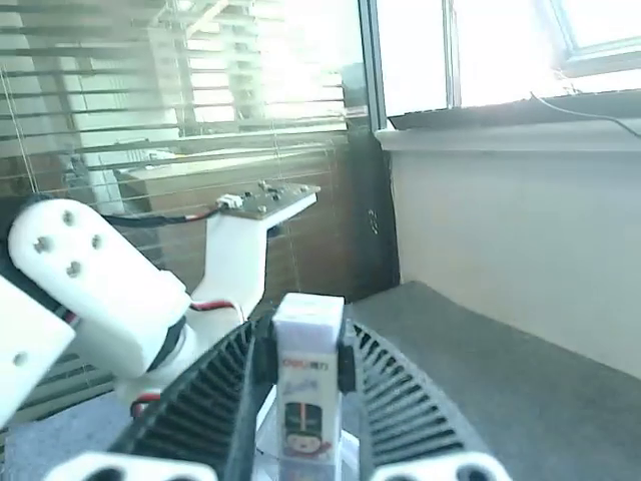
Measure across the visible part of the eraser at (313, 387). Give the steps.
True size: about 1.6 cm
Edge pixels: (277, 387), (338, 388)
Size in pixels = sqrt((338 - 277)^2 + (388 - 387)^2) = 61 px
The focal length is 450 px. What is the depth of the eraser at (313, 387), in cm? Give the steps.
Depth = focal length * true size / size in pixels = 450 * 1.6 / 61 = 11.8 cm
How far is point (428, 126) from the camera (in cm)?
63.2
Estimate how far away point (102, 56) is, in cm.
59.6
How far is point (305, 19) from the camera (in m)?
0.715
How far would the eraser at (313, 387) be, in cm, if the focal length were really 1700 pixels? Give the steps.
Depth = focal length * true size / size in pixels = 1700 * 1.6 / 61 = 44.6 cm
